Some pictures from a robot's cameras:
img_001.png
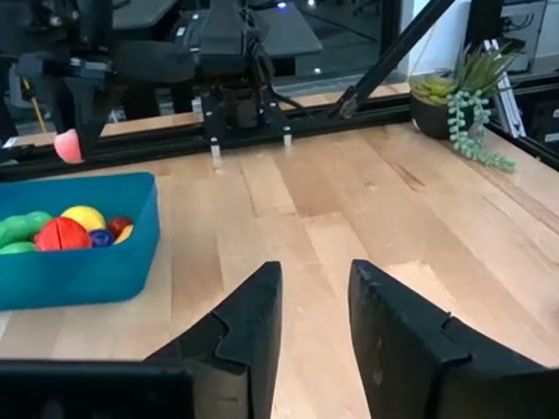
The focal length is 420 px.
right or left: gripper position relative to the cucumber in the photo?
right
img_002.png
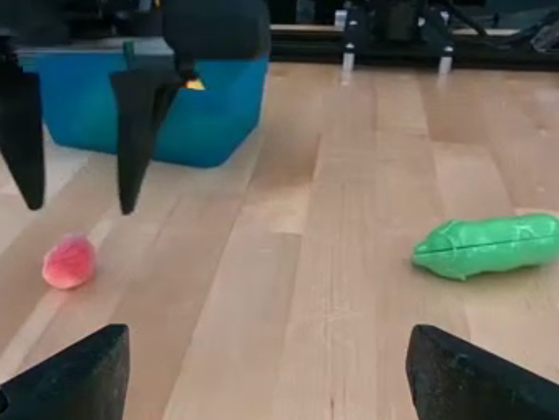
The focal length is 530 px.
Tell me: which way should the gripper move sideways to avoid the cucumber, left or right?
left
